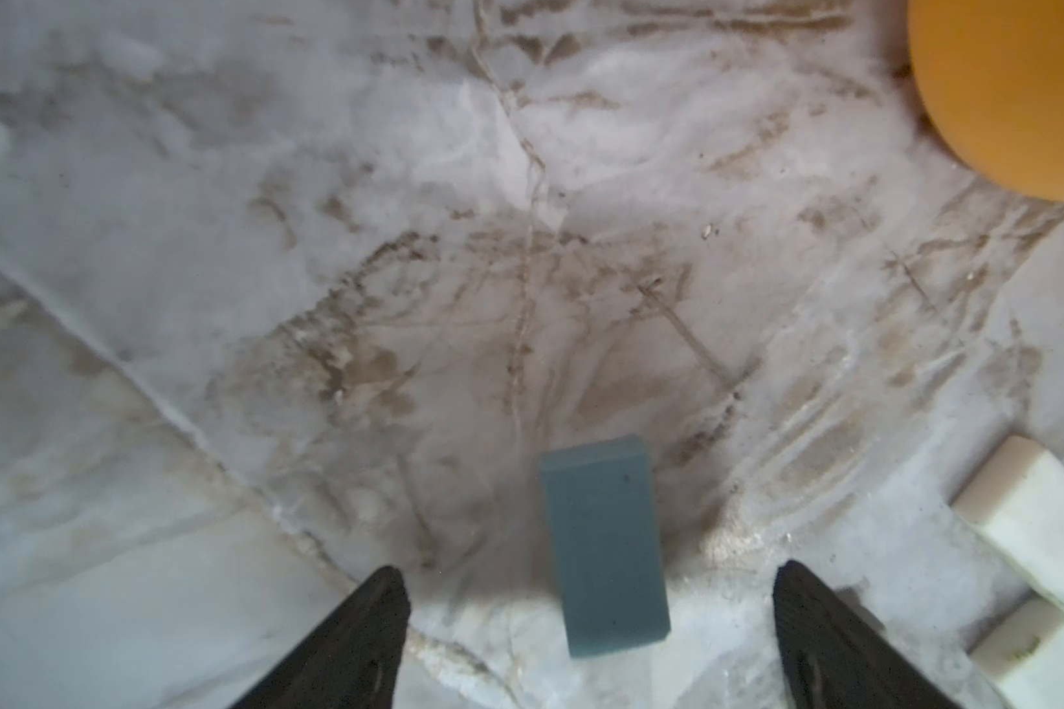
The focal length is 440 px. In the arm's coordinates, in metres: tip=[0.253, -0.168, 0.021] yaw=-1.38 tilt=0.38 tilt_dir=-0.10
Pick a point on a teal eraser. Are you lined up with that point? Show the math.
Teal eraser: pixel (599, 610)
Going straight down, the gripper lands at: (590, 582)
Error right in the picture ~ 0.002 m
Error up in the picture ~ -0.006 m
Picture right, in the arm's axes = (cos(yaw), sin(yaw)) = (cos(-1.38), sin(-1.38)) = (0.190, -0.982)
Picture up, in the arm's axes = (-sin(yaw), cos(yaw)) = (0.982, 0.190)
Move = error right * picture right + error up * picture up = 0.002 * (0.190, -0.982) + (-0.006) * (0.982, 0.190) = (-0.006, -0.003) m
Goal = tip + move = (0.253, -0.168) + (-0.006, -0.003) = (0.247, -0.171) m
Length of the move = sqrt((-0.006)**2 + (-0.003)**2) = 0.007 m
Lined up (within 0.02 m)? 0.007 < 0.02, so yes
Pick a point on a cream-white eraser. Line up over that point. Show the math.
Cream-white eraser: pixel (1026, 505)
Going straight down, the gripper lands at: (590, 582)
Error right in the picture ~ 0.107 m
Error up in the picture ~ 0.011 m
Picture right, in the arm's axes = (cos(yaw), sin(yaw)) = (cos(-1.38), sin(-1.38)) = (0.190, -0.982)
Picture up, in the arm's axes = (-sin(yaw), cos(yaw)) = (0.982, 0.190)
Move = error right * picture right + error up * picture up = 0.107 * (0.190, -0.982) + 0.011 * (0.982, 0.190) = (0.031, -0.103) m
Goal = tip + move = (0.253, -0.168) + (0.031, -0.103) = (0.284, -0.271) m
Length of the move = sqrt(0.031**2 + (-0.103)**2) = 0.108 m
Lined up to begin with (within 0.02 m)? 0.108 >= 0.02, so no
